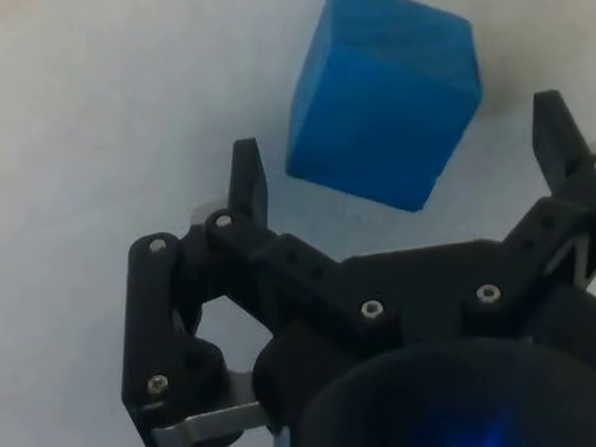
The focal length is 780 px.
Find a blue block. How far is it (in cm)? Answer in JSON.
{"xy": [385, 92], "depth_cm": 23.2}
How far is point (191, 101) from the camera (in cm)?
29.9
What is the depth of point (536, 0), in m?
0.263
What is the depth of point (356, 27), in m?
0.238
